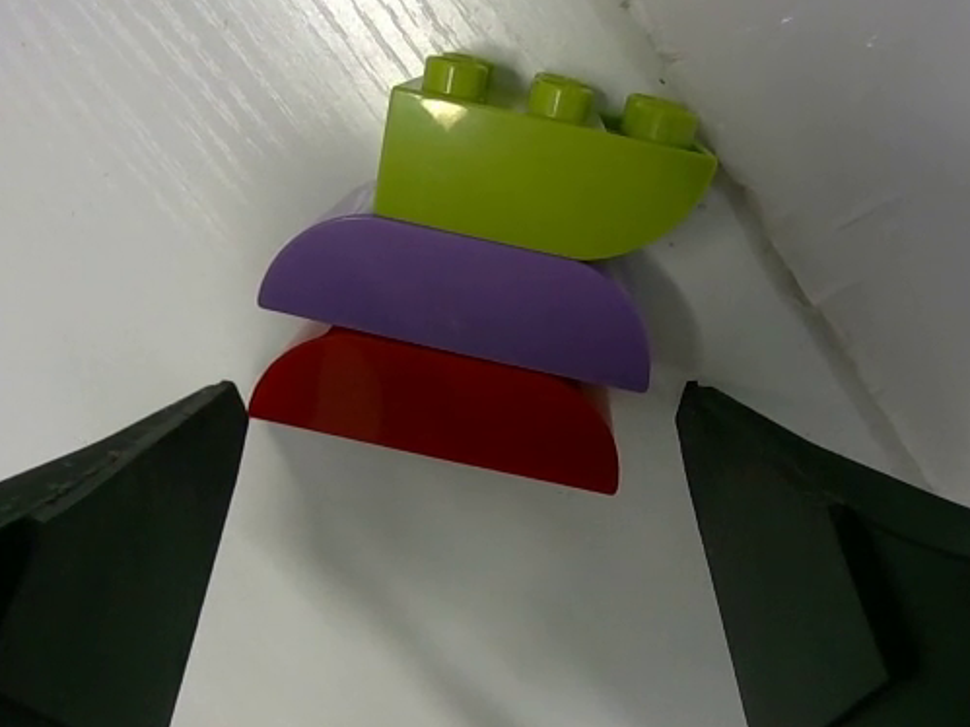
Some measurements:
The yellow-green lego at <531, 173> — real length?
Taking its longest dimension, the yellow-green lego at <531, 173> measures about 47mm.
Before I pick it up, is the yellow-green lego at <531, 173> wider than 60mm?
No.
how far away is the yellow-green lego at <531, 173> from the camera in this shot
The yellow-green lego at <531, 173> lies at roughly 112mm from the camera.
